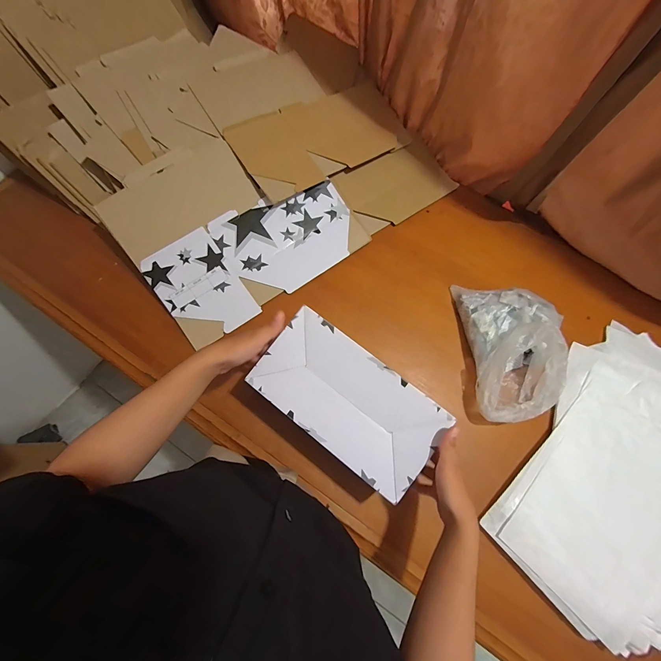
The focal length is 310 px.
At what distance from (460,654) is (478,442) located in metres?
0.302

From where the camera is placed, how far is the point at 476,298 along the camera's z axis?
61.4 cm

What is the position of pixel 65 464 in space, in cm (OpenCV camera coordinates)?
(-27.3, 13.8, 32.1)

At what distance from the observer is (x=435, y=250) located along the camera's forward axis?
0.694 metres

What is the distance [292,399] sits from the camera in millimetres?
467

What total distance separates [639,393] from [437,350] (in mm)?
381

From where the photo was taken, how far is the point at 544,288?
69.8cm

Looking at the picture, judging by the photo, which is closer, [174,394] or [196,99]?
[174,394]

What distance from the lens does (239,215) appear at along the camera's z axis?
0.626 m

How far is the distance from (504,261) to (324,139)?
0.490 m

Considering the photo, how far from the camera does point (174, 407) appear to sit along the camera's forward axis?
1.243 feet

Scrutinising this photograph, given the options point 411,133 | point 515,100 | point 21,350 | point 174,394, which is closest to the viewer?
point 174,394

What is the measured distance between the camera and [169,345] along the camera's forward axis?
23.74 inches

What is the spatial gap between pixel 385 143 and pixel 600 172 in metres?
0.428

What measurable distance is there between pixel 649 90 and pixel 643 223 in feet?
0.834

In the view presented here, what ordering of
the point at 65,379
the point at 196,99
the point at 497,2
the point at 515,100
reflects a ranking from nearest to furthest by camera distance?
the point at 497,2 < the point at 515,100 < the point at 196,99 < the point at 65,379

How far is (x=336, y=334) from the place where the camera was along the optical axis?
1.562 feet

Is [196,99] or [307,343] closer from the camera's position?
[307,343]

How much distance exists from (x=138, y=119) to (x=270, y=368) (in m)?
0.568

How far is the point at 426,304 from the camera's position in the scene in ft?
2.101

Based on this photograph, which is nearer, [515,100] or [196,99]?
[515,100]

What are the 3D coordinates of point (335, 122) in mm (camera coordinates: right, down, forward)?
(11, -473, 709)

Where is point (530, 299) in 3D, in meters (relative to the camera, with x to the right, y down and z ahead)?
(0.372, -0.057, 0.579)
